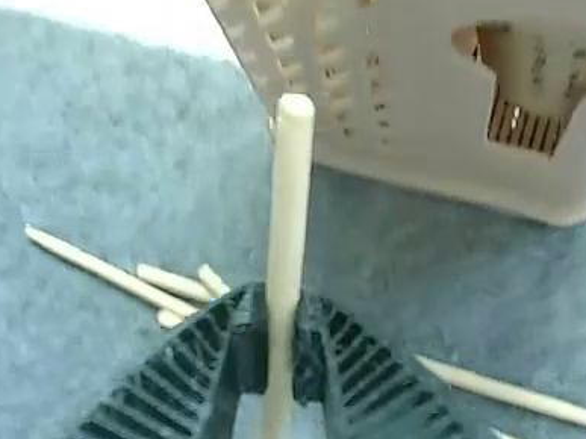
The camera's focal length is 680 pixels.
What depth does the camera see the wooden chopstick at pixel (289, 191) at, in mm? 120
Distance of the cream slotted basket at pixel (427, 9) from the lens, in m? 0.158
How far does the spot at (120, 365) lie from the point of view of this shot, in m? 0.288
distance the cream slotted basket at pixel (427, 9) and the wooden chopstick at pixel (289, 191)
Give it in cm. 6.7
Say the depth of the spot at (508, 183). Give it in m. 0.257
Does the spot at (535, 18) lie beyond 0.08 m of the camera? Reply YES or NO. YES
